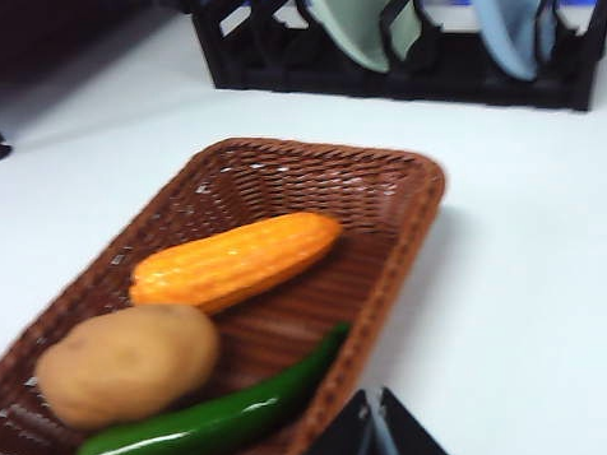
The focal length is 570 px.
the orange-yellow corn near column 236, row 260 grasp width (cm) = 4.6
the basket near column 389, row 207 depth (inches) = 16.5
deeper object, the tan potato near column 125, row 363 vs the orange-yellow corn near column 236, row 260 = orange-yellow corn
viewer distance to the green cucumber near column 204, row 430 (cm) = 29.1
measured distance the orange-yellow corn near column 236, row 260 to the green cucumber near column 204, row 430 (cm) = 11.5
